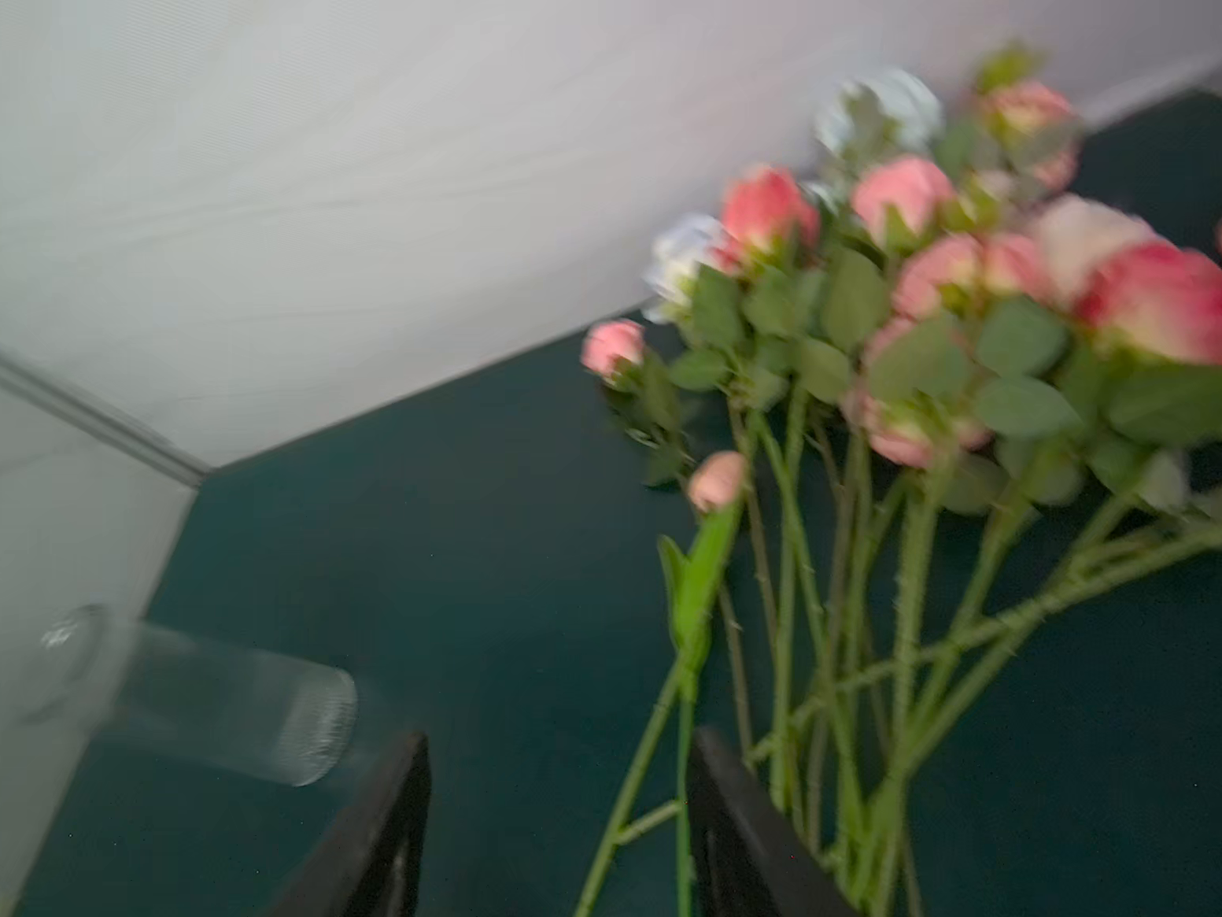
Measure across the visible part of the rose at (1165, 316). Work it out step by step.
Real size ≈ 5.5 cm
Opposite edges: (1158, 356), (1178, 248)
Size in the image = √((1178 - 1158)² + (356 - 248)²) = 110 px
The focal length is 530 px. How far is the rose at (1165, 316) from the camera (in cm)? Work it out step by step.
Distance from the camera = focal length × real size / size in the image = 530 × 5.5 / 110 = 26.5 cm
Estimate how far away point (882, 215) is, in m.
0.346
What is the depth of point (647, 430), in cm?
43.3
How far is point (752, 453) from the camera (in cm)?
38.0
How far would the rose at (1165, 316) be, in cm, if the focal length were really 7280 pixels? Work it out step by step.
Distance from the camera = focal length × real size / size in the image = 7280 × 5.5 / 110 = 364.0 cm
